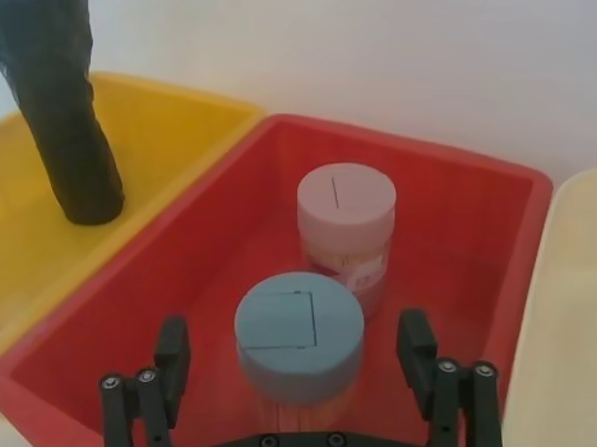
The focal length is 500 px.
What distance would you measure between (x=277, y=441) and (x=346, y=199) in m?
0.167

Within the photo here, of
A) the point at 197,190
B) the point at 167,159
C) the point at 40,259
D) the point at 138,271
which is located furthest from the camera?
the point at 167,159

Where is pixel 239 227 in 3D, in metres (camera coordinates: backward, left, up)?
(-0.343, 0.041, -0.003)

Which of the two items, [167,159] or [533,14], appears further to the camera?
[167,159]

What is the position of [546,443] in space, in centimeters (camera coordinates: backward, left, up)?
(-24.7, -11.9, -10.6)

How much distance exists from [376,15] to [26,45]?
0.773 ft

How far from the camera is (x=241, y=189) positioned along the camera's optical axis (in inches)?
13.23

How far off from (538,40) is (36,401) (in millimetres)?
341

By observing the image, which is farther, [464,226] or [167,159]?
[167,159]

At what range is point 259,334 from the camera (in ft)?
0.649

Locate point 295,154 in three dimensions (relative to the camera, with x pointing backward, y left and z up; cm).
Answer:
(-36.1, 0.3, 5.0)

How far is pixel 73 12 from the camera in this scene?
27.4 cm

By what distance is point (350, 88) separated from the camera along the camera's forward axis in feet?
1.345

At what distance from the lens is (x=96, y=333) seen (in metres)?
0.242

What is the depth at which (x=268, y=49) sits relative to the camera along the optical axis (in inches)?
16.64

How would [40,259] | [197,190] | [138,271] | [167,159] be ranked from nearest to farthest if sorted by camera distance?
1. [138,271]
2. [197,190]
3. [40,259]
4. [167,159]

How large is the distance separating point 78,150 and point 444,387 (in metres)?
0.267

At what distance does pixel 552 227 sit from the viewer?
10.77 inches

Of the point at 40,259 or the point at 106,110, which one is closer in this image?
the point at 40,259

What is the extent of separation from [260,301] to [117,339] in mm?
95

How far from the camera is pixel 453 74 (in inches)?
14.27

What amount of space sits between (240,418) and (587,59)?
0.295 m

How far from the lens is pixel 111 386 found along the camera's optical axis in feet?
0.466
